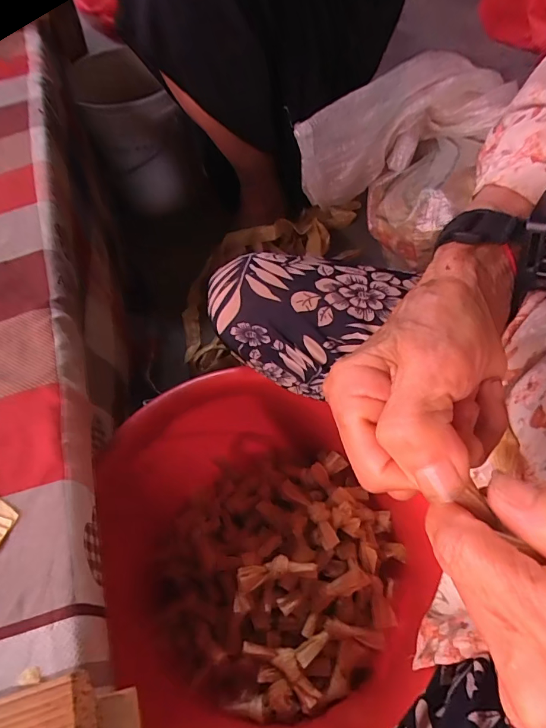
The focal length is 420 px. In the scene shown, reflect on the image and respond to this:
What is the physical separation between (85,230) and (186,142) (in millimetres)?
362

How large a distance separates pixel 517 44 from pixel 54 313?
4.538ft

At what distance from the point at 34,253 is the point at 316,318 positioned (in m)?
0.277

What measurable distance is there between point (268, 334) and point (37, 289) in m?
0.209

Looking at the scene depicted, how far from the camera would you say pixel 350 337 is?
31.6 centimetres

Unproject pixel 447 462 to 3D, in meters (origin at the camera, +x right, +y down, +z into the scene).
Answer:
(0.060, 0.034, 0.142)

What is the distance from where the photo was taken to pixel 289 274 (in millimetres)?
325

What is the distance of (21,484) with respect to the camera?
276 millimetres

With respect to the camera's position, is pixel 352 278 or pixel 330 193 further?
pixel 330 193

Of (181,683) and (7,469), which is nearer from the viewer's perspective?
(7,469)

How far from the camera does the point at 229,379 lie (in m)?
0.419

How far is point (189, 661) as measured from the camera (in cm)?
42.4

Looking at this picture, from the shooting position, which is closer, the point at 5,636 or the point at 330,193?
the point at 5,636

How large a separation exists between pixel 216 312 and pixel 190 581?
305mm

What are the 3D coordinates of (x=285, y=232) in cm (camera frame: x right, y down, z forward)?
(2.5, -25.8, 81.7)

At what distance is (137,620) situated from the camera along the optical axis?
437 millimetres

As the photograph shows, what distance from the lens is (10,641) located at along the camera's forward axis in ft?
0.755

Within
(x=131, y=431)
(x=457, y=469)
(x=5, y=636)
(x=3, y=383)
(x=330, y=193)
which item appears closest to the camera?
(x=457, y=469)

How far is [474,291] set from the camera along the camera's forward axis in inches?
7.01

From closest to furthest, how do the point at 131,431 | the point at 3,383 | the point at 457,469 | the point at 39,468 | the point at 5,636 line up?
the point at 457,469 → the point at 5,636 → the point at 39,468 → the point at 3,383 → the point at 131,431

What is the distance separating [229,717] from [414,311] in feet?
1.407

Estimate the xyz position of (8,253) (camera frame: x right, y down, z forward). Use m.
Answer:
(-0.252, -0.106, 0.397)

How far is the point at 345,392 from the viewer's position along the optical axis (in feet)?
0.550
